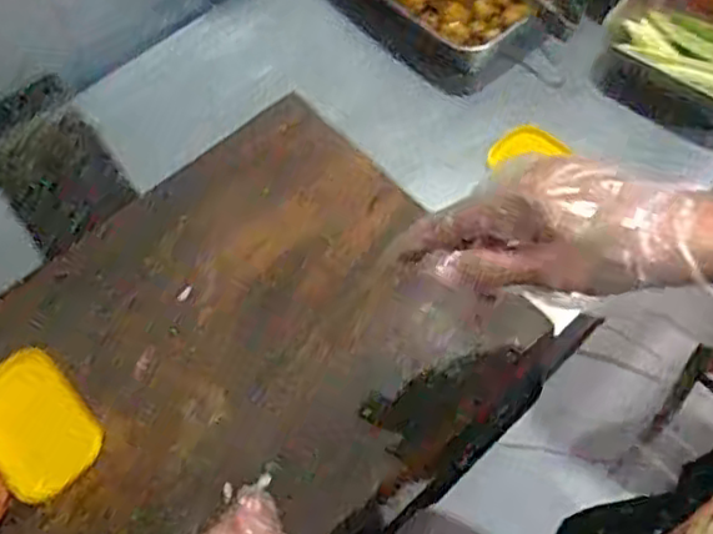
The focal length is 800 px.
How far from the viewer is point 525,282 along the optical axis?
1.267ft

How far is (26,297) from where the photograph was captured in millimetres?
627

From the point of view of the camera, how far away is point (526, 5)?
0.701m

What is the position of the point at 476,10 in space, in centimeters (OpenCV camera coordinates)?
(11.1, -23.8, 72.3)

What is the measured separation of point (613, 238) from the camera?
1.189 ft

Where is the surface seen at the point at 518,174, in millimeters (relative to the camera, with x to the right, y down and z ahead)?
(80, -46, 388)

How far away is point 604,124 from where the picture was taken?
0.694 metres

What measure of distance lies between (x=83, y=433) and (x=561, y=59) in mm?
486

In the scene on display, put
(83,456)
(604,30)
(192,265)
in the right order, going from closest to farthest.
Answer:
(83,456)
(192,265)
(604,30)

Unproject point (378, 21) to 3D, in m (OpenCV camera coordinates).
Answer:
(0.022, -0.237, 0.761)

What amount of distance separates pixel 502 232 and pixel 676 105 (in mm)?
359

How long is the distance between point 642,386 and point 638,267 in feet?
3.544

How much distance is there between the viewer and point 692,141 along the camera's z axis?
26.26 inches

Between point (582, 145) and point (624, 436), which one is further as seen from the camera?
point (624, 436)

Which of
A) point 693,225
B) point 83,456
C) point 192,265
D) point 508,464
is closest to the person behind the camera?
point 693,225

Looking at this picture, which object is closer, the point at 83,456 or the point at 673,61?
the point at 83,456

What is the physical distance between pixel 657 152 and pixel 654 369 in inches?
29.10

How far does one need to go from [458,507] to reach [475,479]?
50 mm

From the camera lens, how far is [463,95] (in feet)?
2.420

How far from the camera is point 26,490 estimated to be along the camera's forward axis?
1.789 feet

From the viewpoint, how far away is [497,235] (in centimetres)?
39.2

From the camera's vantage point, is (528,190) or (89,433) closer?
(528,190)

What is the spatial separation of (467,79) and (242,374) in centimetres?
33.9
